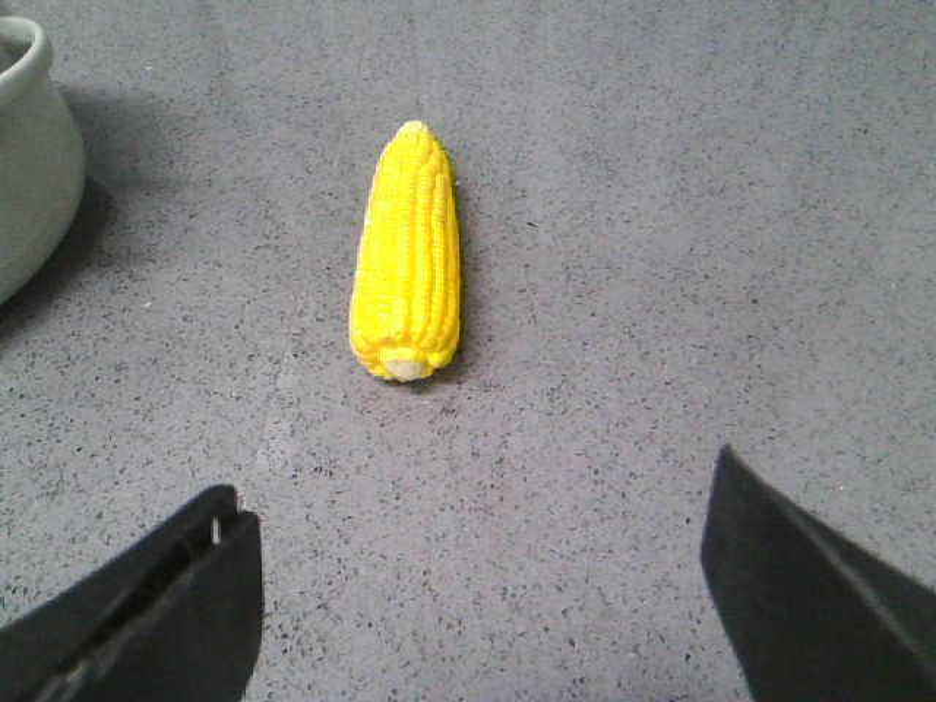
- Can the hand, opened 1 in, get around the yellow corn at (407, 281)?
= Nope
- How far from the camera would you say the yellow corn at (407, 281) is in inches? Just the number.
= 12.9
